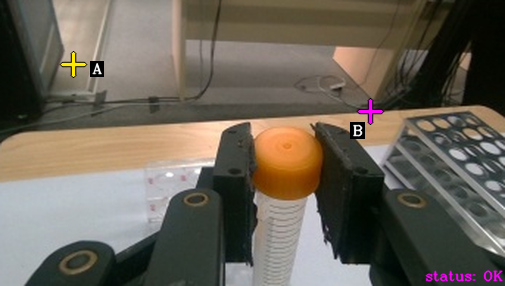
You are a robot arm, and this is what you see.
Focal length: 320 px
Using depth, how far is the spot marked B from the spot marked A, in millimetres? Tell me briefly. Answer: Straight line: 1679mm.
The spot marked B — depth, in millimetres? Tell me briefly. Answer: Depth: 1779mm.
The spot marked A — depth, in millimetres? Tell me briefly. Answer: 1774mm.
